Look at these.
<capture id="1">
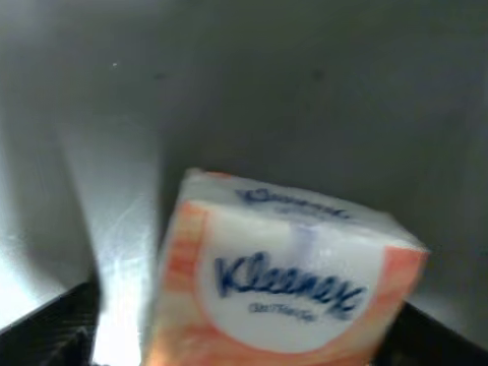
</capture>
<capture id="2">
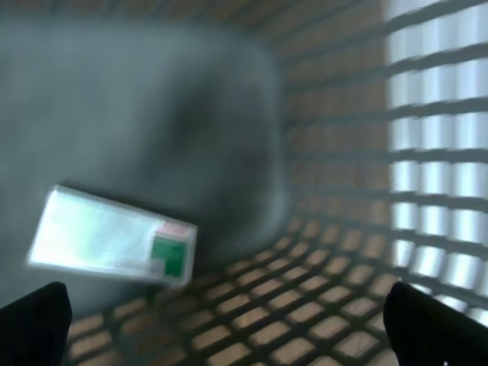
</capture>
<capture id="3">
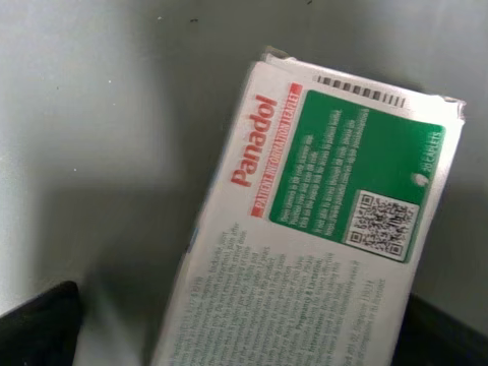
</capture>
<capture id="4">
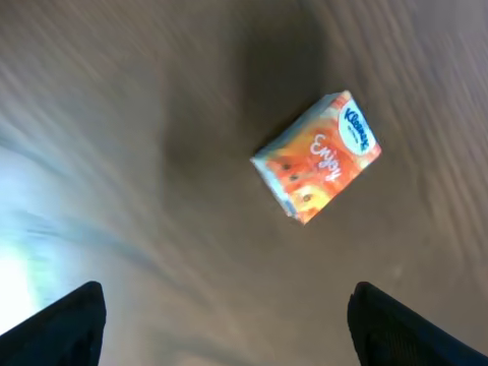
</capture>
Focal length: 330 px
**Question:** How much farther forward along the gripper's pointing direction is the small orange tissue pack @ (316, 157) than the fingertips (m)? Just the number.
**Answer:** 0.115

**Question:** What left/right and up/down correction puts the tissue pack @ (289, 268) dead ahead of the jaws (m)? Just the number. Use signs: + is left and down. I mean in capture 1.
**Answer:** -0.013, -0.030

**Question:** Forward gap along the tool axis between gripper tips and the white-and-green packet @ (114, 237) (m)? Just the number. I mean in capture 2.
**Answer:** 0.143

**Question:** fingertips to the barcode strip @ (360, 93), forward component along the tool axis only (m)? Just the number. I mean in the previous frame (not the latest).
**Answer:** 0.008

